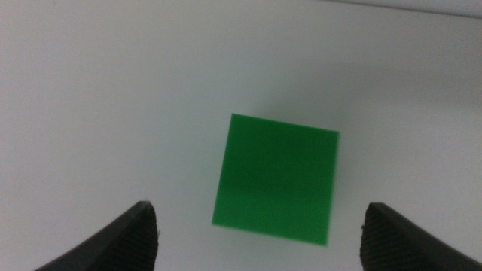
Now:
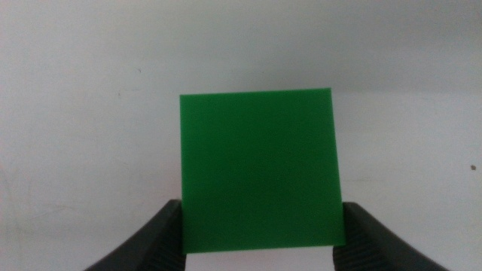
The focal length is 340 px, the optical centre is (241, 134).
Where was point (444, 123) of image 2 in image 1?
out of view
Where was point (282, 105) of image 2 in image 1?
moved
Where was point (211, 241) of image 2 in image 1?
moved
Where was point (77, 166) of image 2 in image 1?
out of view
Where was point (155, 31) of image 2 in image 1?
out of view
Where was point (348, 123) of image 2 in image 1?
out of view
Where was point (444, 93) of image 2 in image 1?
out of view
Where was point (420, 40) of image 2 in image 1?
out of view
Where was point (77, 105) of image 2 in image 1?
out of view
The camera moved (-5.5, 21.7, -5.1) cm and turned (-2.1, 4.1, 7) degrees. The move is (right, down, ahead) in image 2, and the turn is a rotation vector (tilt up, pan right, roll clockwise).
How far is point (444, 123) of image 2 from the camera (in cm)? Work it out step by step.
Match in image 1: out of view, so can't triangulate
Depth by eye ~ 22.7 cm
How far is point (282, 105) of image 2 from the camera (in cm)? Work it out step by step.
Match in image 1: it moved, so can't triangulate
Depth by eye ~ 11.1 cm
